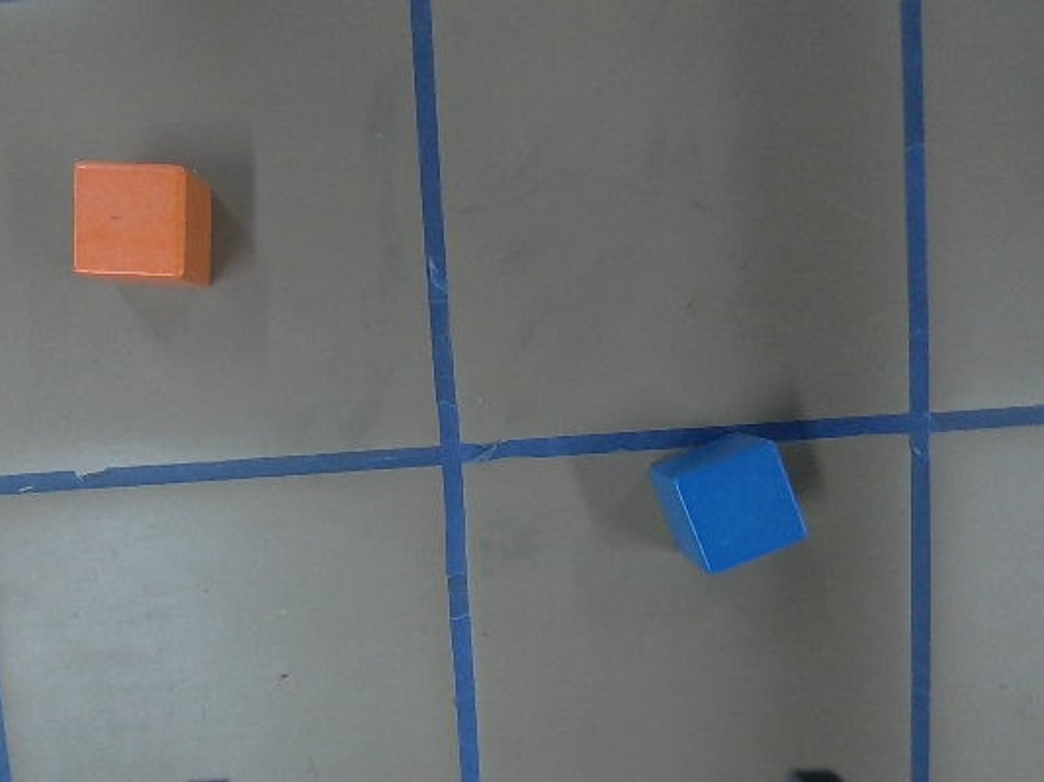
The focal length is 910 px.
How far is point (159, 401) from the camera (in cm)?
45.7
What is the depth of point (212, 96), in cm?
44.1
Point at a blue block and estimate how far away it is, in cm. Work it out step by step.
Pixel: (726, 493)
Opposite edges: (671, 523), (788, 479)
Size in the image = sqrt((788 - 671)**2 + (523 - 479)**2) = 125 px
Actual size ~ 5.7 cm
Distance from the camera = focal length * actual size / size in the image = 910 * 5.7 / 125 = 41.5 cm
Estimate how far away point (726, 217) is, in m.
0.45
